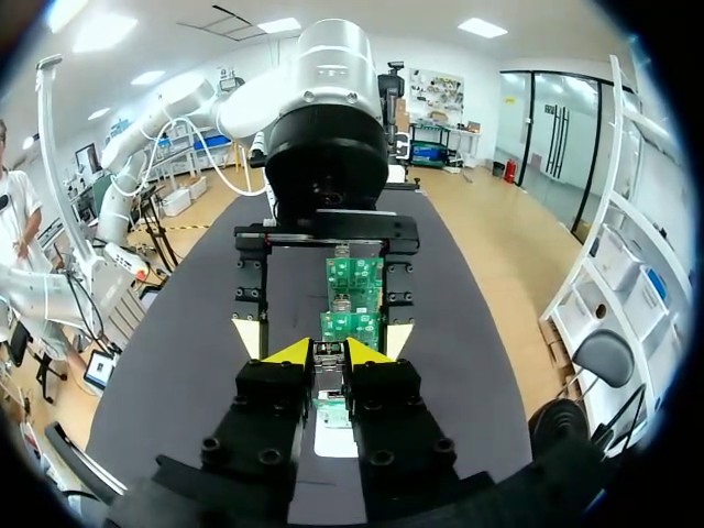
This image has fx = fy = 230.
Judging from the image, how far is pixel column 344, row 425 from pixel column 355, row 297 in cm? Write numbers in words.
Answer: Fifteen centimetres
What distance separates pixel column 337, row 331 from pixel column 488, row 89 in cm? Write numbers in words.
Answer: Four hundred ninety-three centimetres
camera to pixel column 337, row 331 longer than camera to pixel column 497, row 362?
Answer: Nope
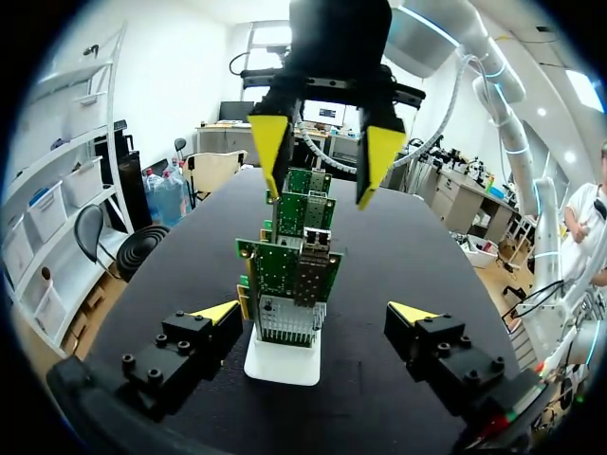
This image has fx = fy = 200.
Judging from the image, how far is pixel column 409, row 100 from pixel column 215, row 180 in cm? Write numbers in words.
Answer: One hundred fifty-one centimetres
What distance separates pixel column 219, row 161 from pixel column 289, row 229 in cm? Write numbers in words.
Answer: One hundred thirty-three centimetres
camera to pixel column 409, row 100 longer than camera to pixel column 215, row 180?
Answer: Nope
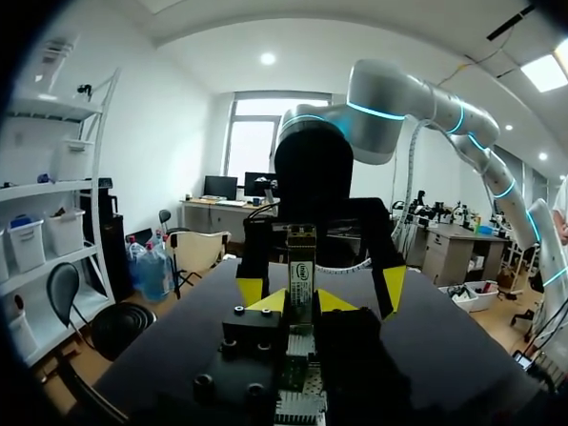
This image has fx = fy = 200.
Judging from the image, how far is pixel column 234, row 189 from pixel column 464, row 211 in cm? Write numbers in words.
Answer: Three hundred fifty-three centimetres
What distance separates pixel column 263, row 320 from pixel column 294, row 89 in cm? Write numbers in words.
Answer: Three hundred thirty centimetres
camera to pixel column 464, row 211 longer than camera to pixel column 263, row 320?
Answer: Yep
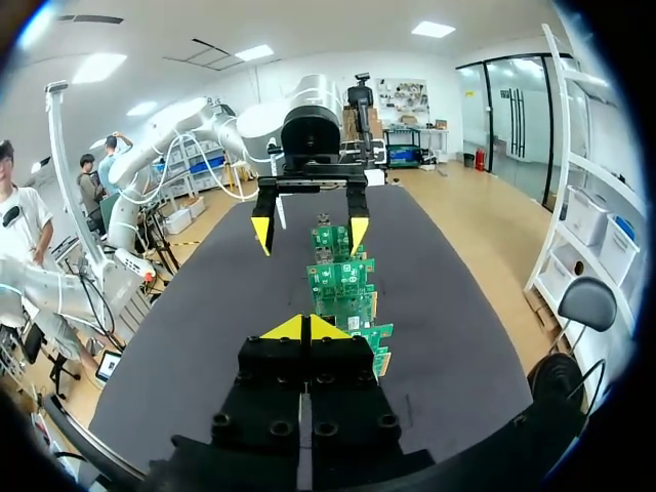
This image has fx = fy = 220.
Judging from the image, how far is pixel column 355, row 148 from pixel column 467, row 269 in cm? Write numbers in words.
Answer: Three hundred three centimetres
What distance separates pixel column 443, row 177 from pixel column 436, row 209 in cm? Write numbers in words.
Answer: One hundred twenty-four centimetres
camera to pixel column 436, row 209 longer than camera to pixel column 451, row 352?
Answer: Yep
